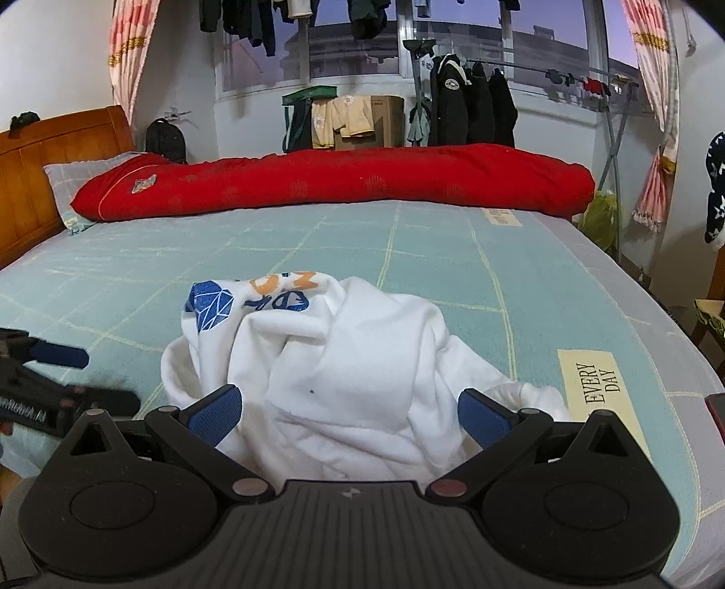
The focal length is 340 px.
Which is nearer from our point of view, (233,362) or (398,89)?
(233,362)

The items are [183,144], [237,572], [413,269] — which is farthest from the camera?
[183,144]

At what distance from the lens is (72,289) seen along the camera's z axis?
1.520 ft

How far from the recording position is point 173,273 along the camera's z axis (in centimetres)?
47.8

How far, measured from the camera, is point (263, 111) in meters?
2.165

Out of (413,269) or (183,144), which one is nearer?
(413,269)

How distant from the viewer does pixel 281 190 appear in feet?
2.581

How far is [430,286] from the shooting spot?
41.1 centimetres

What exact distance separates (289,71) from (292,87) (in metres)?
0.146

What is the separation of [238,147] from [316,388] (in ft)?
8.848

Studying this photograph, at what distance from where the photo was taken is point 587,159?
198.7 centimetres

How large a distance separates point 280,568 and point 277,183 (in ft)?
2.789

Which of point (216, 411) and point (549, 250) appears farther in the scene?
point (549, 250)

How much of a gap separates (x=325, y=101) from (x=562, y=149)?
1808 millimetres

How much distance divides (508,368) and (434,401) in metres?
0.169

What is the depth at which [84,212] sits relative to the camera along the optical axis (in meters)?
0.939

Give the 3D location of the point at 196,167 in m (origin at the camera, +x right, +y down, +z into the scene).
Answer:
(-0.538, -0.501, 0.992)

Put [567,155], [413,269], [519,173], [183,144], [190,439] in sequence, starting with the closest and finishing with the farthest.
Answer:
1. [190,439]
2. [413,269]
3. [519,173]
4. [183,144]
5. [567,155]

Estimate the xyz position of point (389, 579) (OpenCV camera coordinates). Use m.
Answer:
(0.005, 0.037, 0.036)

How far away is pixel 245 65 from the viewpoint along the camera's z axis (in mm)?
2001

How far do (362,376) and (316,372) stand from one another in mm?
21

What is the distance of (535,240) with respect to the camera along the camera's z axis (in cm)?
56.3

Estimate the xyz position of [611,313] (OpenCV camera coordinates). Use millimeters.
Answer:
(341, 0, 347)
